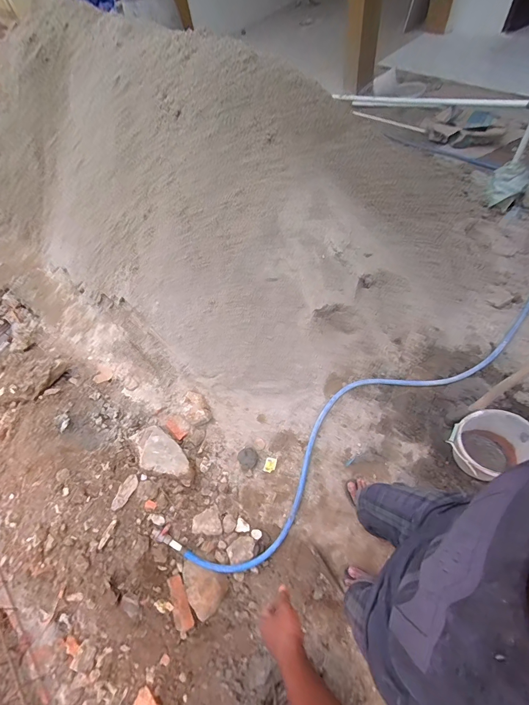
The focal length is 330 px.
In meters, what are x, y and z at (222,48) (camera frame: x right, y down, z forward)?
(-0.190, -1.372, 1.484)

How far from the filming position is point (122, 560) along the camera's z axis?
1.22 metres

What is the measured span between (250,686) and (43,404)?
1.39 meters

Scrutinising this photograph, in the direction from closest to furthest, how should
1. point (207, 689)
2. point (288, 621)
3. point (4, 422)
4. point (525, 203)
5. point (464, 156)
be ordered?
point (288, 621) < point (207, 689) < point (4, 422) < point (525, 203) < point (464, 156)

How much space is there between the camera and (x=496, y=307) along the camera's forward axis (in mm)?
1619

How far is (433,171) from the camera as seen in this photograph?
2022 millimetres

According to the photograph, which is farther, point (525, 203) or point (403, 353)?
point (525, 203)

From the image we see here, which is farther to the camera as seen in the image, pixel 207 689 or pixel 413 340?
pixel 413 340

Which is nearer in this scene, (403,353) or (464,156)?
(403,353)

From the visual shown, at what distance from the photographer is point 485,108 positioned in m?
2.05

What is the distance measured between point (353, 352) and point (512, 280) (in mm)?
923

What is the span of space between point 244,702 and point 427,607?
1327mm

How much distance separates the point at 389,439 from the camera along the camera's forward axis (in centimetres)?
139.8

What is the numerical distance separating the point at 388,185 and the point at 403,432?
127.9cm

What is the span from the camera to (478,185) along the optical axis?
2.00 meters

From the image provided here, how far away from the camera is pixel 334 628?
114.4 cm

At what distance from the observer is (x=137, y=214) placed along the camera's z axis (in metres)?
1.71

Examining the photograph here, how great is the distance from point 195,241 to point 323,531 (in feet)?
4.46

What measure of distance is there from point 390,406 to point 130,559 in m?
1.21

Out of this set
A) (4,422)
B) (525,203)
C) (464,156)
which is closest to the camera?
(4,422)

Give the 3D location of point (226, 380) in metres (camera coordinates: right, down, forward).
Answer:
(-0.183, 0.134, 1.569)

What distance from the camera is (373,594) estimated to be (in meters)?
0.61

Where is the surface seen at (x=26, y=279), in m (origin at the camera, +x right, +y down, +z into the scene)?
(-1.625, -0.498, 2.245)
